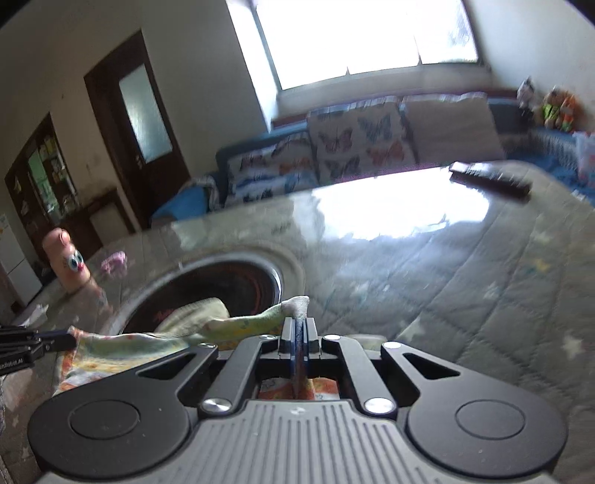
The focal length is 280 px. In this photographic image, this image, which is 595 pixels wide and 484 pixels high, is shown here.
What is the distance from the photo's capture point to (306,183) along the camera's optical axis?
1.578 m

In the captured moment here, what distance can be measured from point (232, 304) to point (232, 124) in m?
1.897

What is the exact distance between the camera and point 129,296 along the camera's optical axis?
0.386 metres

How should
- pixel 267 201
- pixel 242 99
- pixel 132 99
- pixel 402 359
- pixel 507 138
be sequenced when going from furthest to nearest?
pixel 132 99, pixel 242 99, pixel 507 138, pixel 267 201, pixel 402 359

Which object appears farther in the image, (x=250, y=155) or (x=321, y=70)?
(x=321, y=70)

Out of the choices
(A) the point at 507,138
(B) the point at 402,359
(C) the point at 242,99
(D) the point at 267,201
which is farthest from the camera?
(C) the point at 242,99

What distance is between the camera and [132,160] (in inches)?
93.07

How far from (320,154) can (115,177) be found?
2036 millimetres

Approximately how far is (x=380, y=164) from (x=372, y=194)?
1.202 m

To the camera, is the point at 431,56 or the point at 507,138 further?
the point at 431,56

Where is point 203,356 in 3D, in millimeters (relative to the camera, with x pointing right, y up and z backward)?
(-31, -32, -83)

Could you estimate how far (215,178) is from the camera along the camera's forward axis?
1.847m

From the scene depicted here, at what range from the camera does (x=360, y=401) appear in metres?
0.061

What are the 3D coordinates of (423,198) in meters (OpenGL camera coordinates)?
(0.193, 0.093, -0.387)

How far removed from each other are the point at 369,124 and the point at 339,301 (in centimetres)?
152.7

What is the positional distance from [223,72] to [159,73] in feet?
1.920

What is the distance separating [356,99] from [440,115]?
980 mm

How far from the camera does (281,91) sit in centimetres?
223.1

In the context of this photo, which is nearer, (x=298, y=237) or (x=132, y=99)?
(x=298, y=237)

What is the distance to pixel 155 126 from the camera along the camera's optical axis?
2.221 m

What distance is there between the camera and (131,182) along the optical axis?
236.0cm

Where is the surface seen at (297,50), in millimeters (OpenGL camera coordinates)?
(6, 1933, -2041)

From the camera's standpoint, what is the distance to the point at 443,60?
1.782 metres
